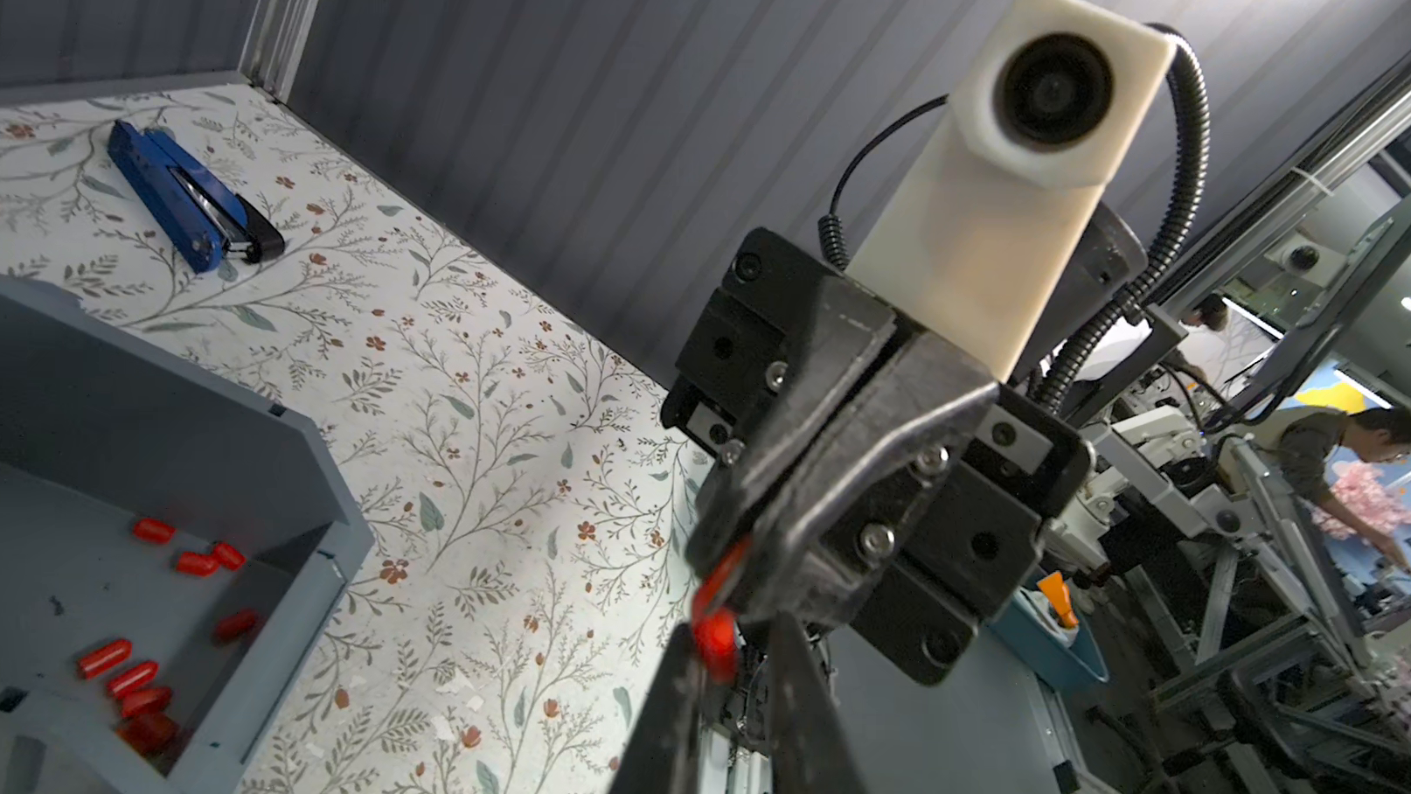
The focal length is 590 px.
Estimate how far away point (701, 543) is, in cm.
8.8
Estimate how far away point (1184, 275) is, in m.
0.68
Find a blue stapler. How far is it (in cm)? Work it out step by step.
Pixel: (211, 221)
Endpoints: (162, 227), (211, 174)
Size in pixels = sqrt((211 - 162)^2 + (227 - 174)^2) = 72 px
Actual size ≈ 5.7 cm
Distance = focal length * actual size / size in pixels = 590 * 5.7 / 72 = 46.7 cm
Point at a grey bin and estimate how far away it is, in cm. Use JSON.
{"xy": [59, 433], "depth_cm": 31.6}
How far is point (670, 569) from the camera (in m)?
0.57
